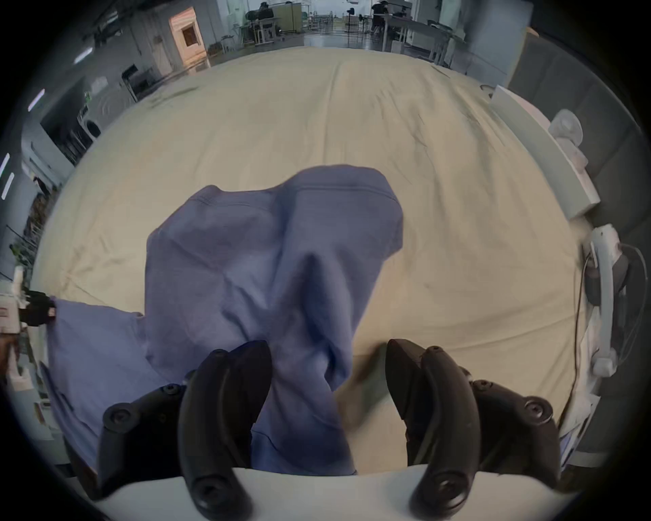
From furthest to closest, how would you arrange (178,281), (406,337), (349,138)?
1. (349,138)
2. (178,281)
3. (406,337)

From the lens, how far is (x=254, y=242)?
4.83 inches

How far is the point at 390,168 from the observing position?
0.417 ft

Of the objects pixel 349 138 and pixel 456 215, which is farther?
pixel 349 138

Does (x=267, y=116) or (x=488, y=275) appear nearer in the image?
(x=488, y=275)

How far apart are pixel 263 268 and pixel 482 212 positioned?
17.1 centimetres

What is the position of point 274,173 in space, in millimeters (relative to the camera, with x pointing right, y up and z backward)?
(-36, 61, -123)

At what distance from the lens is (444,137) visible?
0.146m

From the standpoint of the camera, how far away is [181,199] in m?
0.118

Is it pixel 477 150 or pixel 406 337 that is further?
pixel 477 150

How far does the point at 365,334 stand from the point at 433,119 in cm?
23.0

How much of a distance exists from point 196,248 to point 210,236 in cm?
1.4

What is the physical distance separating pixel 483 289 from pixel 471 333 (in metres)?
0.031

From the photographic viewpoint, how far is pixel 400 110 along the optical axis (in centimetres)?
15.8

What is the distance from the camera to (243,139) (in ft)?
0.451

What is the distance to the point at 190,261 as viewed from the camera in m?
0.119

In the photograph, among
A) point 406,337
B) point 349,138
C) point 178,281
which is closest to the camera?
point 406,337

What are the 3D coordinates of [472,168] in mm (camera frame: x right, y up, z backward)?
(140, 88, -135)

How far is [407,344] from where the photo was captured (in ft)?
0.291

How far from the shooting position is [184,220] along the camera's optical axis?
0.124 meters

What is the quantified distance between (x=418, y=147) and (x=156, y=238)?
23.9cm

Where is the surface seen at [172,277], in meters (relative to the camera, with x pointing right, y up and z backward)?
(-0.115, -0.013, -0.116)

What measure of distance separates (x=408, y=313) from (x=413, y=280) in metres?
0.019
